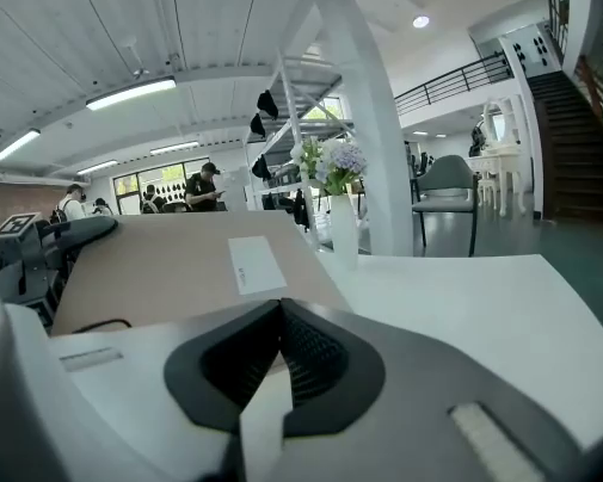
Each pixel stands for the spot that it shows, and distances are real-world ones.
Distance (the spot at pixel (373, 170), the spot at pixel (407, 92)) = 6.8 m.
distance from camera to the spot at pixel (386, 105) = 0.9 m.
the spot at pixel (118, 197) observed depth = 3.4 m.
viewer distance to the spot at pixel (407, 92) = 4.7 m.
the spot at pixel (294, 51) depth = 1.4 m.
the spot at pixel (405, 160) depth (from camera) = 1.1 m.
